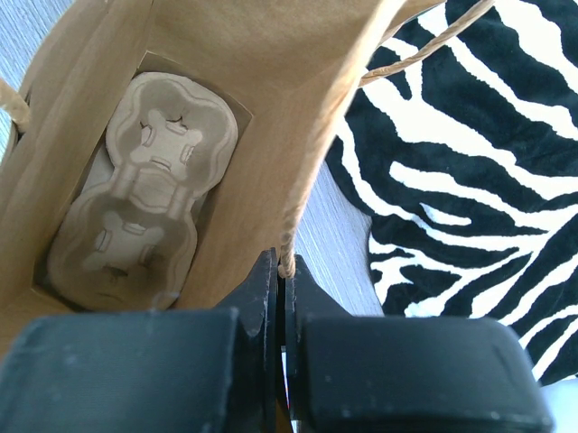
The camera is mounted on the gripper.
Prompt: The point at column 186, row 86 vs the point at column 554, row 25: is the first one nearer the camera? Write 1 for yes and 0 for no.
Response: 1

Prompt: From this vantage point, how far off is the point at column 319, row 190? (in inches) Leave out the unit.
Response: 18.4

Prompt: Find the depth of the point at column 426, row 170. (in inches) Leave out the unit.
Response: 16.2

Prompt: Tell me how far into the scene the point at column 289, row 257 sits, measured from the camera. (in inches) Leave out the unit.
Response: 4.6

